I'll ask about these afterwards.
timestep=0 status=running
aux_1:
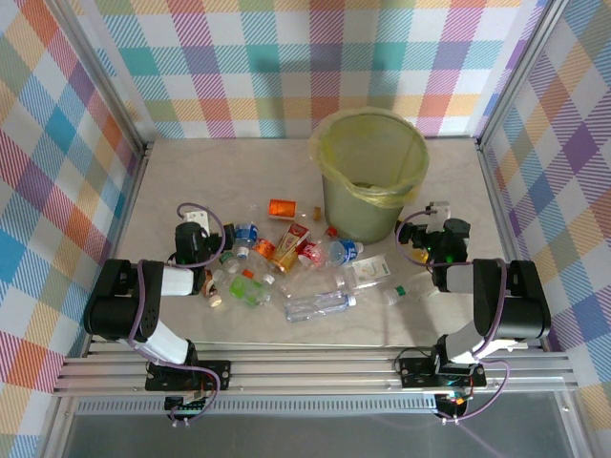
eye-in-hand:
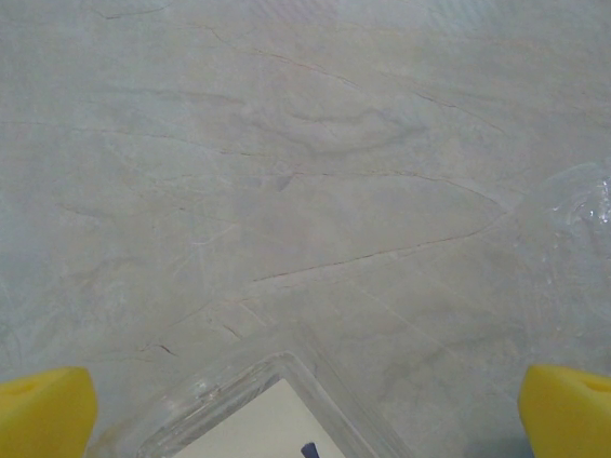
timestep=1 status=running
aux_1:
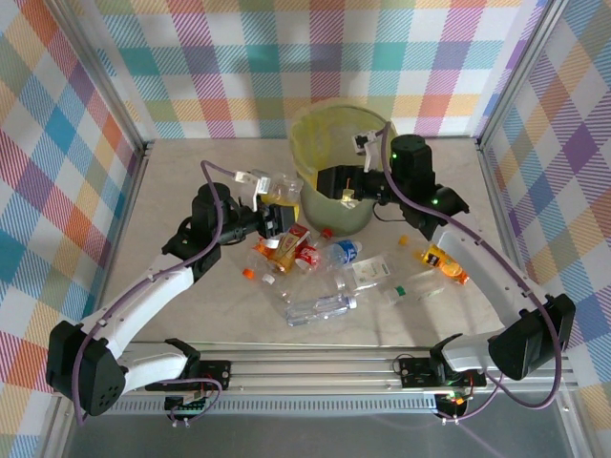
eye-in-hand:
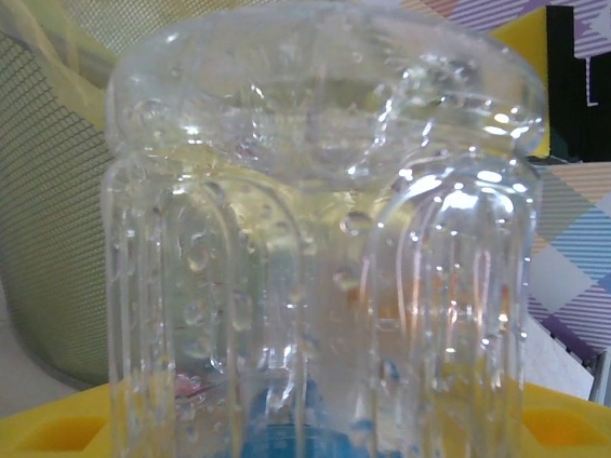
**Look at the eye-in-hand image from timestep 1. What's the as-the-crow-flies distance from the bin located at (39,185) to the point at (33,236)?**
4.1 centimetres

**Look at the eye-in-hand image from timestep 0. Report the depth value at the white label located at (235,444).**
7.7 centimetres

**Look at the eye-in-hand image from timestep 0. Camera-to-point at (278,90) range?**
23.5 centimetres

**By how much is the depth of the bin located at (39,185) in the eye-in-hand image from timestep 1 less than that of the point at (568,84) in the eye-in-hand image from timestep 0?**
4.5 centimetres

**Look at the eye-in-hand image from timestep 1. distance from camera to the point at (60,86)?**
17.7 centimetres

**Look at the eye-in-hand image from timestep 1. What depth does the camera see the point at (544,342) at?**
61.7 centimetres

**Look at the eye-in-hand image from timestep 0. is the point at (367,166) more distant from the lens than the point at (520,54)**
No

